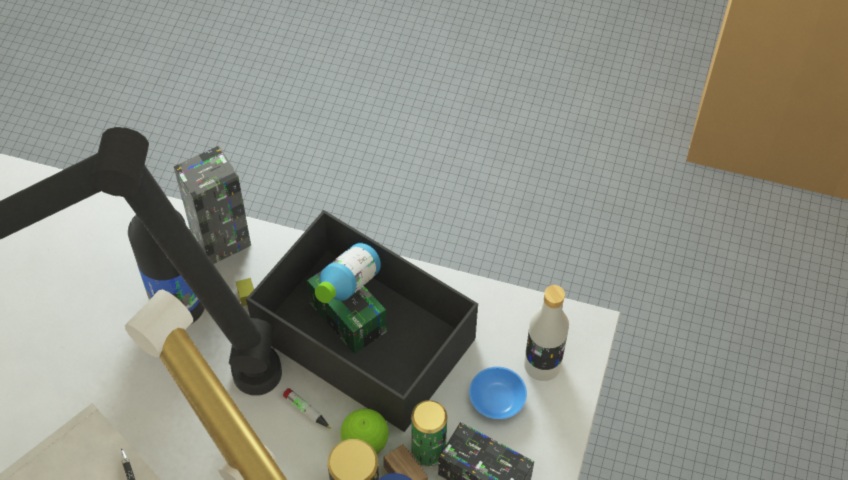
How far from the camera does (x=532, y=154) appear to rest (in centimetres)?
339.5

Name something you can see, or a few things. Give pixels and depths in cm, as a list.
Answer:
- box (351, 316): 223.9 cm
- bowl (498, 392): 225.4 cm

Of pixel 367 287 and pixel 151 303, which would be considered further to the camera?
pixel 367 287

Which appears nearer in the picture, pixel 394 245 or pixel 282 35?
pixel 394 245

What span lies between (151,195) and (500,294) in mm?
727

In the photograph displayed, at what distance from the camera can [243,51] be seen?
11.658ft

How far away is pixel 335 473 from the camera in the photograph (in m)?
2.069

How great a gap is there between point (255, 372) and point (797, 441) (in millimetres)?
1352

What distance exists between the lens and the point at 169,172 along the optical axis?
11.033 ft

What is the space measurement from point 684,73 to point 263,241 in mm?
1507

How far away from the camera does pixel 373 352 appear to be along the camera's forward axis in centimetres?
229.1

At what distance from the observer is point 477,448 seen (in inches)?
83.88

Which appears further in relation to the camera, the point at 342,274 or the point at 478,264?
the point at 478,264

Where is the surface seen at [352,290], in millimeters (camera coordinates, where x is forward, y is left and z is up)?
(2191, 110, -78)

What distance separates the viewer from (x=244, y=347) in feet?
7.039

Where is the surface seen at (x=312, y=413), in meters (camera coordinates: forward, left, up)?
(2.220, 0.174, -0.271)

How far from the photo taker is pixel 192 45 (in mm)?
3562

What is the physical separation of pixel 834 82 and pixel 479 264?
867 mm
